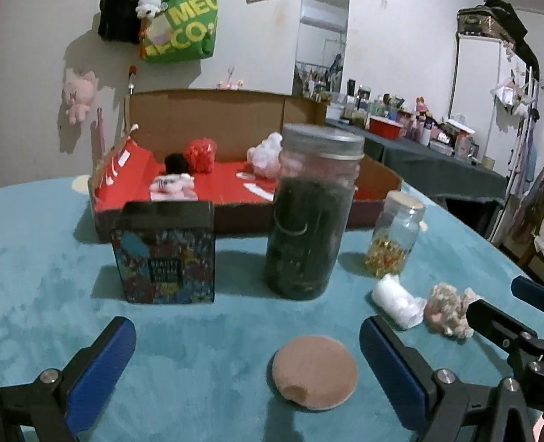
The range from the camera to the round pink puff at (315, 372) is 14.3 cm.
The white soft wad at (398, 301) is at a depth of 19.8 cm.
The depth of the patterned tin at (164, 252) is 16.2 cm.
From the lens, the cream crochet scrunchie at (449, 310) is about 18.4 cm away.
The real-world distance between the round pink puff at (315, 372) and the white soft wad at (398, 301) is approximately 9.7 cm.
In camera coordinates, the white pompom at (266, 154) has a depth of 42.6 cm.
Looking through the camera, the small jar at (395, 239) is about 23.1 cm away.
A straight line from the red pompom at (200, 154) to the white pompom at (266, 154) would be 10.5 cm long.
